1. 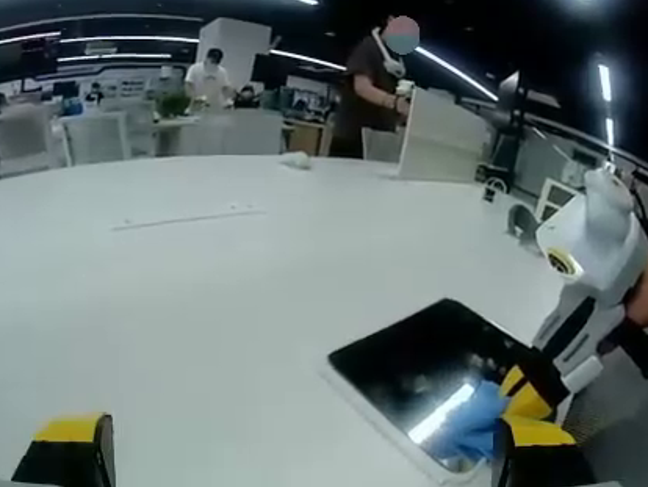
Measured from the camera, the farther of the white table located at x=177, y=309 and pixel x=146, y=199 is pixel x=146, y=199.
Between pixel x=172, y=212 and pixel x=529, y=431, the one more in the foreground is pixel x=529, y=431.
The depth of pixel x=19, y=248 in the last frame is 409 mm.
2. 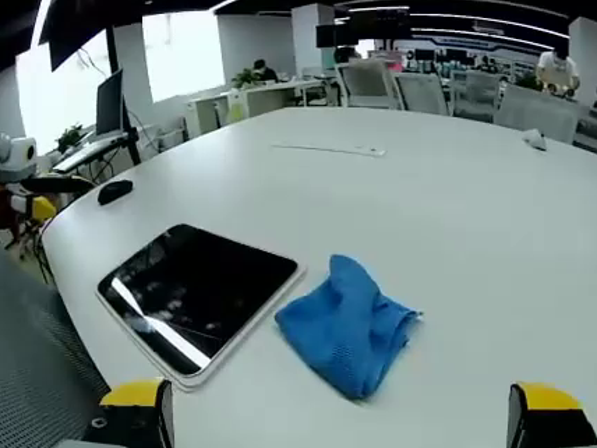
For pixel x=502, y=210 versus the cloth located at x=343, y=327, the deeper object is pixel x=502, y=210.
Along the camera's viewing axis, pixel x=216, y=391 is 181 mm out.
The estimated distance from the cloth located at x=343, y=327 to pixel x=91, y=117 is 4691 mm.
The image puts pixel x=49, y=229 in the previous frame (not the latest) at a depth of 494 mm.
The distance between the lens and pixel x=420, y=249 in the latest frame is 291 mm.
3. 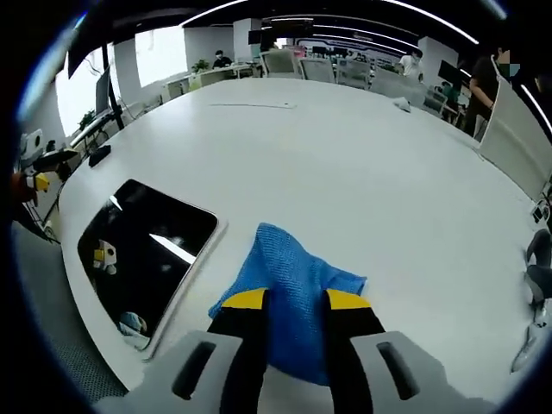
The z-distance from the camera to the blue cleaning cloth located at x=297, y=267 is 103 mm.
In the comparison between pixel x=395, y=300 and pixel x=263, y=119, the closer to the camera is pixel x=395, y=300.
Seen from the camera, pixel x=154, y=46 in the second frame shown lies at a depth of 3870 mm.
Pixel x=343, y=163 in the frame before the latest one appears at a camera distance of 539 mm.
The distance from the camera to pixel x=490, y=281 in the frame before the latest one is 233 mm.
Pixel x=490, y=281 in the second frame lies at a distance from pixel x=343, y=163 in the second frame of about 361 mm.
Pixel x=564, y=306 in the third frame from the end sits 218 mm from the camera.
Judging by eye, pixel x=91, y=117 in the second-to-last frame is 3309 mm from the camera.
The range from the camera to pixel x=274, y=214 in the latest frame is 177 mm.
